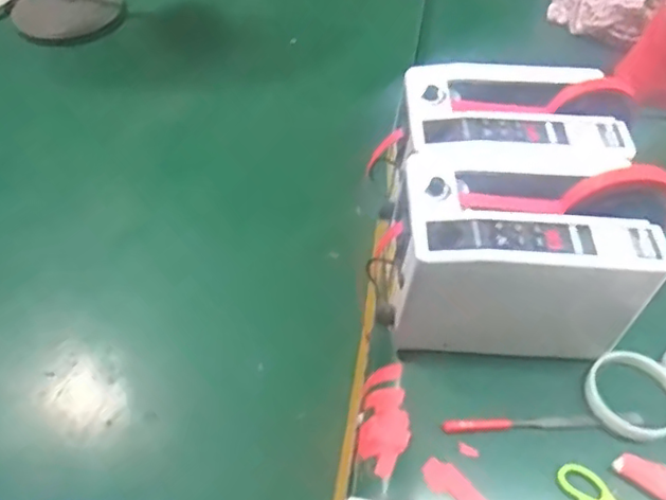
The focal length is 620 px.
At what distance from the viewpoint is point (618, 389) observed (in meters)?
0.625

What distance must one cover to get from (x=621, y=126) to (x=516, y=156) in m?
0.120

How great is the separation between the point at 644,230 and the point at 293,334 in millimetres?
1070

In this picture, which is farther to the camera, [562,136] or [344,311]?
[344,311]

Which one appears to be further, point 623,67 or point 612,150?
point 623,67

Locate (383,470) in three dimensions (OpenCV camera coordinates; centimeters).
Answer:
(4.4, 19.3, 55.0)

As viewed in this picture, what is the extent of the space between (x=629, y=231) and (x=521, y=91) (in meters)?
0.215

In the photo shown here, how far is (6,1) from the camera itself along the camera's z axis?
222.0 cm

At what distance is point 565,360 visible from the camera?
0.616 meters

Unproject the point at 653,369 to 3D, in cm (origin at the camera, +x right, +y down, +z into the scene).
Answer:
(30.0, 11.2, 60.2)

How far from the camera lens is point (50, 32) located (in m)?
2.344

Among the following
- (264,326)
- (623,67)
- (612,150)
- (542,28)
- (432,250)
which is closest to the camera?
(432,250)

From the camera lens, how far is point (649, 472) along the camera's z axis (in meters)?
0.551

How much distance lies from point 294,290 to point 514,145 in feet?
3.196

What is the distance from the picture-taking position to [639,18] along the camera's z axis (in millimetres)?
941

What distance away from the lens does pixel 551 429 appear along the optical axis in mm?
574

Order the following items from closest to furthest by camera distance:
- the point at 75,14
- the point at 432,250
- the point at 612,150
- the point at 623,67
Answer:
the point at 432,250, the point at 612,150, the point at 623,67, the point at 75,14

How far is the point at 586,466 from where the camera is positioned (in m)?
0.553

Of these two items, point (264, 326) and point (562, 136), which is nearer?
point (562, 136)

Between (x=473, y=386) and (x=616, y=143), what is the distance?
0.891ft

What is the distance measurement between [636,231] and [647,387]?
0.556 ft

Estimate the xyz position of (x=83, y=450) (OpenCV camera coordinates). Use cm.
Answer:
(-54.9, 44.1, 134.5)

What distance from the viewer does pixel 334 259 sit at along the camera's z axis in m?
1.552
